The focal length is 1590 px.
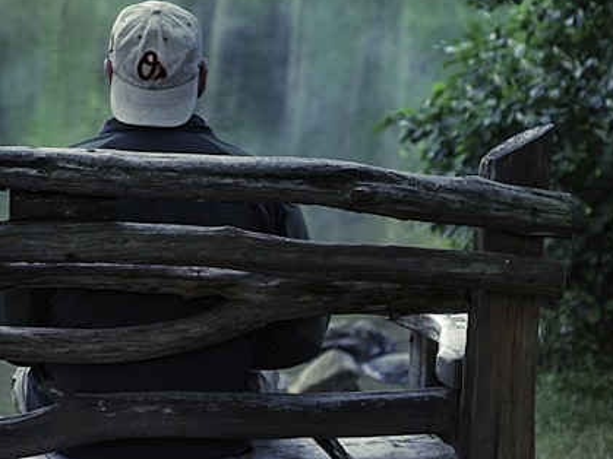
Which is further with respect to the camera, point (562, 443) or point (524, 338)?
point (562, 443)

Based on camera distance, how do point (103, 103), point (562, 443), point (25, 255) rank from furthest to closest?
1. point (103, 103)
2. point (562, 443)
3. point (25, 255)

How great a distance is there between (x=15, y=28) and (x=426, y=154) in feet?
57.4

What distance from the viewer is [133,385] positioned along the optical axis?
12.9ft

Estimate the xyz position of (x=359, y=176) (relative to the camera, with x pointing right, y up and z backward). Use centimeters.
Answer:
(12, 12, -369)

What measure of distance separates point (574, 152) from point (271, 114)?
12.7 metres

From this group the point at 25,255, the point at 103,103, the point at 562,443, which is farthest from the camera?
the point at 103,103

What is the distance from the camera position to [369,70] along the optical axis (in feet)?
78.9

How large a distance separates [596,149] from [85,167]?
5495 millimetres

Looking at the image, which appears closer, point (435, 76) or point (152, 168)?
point (152, 168)

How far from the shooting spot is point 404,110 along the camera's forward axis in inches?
371

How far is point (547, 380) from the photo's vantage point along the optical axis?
8929 millimetres

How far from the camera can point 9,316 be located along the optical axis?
382 centimetres

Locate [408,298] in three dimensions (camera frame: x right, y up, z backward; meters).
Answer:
(0.25, -0.17, -3.92)

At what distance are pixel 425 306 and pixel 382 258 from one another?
8.8 inches

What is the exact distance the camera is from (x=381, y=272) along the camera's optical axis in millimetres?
3809

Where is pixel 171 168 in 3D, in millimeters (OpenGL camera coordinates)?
(-304, 137, -3589)

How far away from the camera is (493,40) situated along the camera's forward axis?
9.48 m

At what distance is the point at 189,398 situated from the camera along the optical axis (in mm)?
3846

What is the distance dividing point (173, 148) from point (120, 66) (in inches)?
9.8

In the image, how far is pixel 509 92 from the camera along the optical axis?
8.94 meters

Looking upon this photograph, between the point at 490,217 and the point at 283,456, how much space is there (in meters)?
0.80
